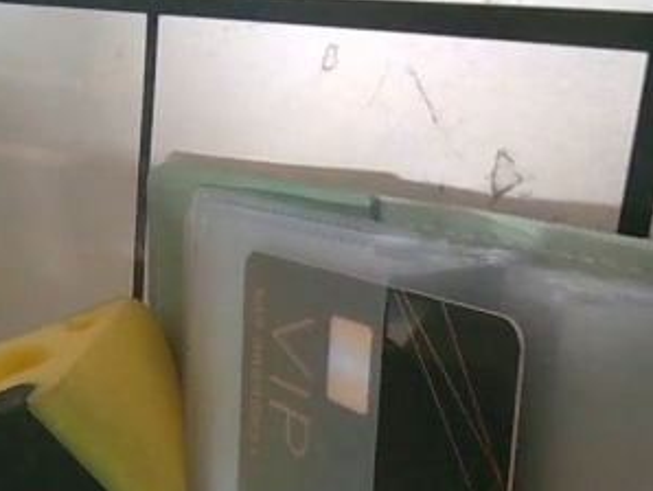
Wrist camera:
Does the point at <108, 316> sit beyond the 6.5 centimeters mark from the camera?

yes

When you look at this photo, can you tell me which of the two, the point at <432, 424> or the point at <294, 415>, is positioned farther away from the camera that took it?

The point at <294, 415>, by depth.

what is distance of the point at <465, 183> to the camera

Estimated at 10.7 centimeters.

How far from the point at <529, 123> is the point at <294, 415>?

About 5.5 centimeters.

